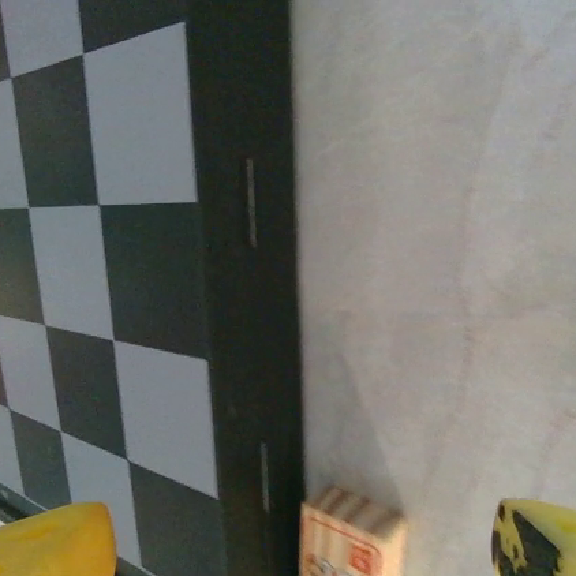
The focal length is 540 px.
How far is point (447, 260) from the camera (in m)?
0.135
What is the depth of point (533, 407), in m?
0.129
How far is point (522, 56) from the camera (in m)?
0.116
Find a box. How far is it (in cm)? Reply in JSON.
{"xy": [351, 535], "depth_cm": 15.5}
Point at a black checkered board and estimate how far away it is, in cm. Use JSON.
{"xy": [51, 100], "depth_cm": 15.7}
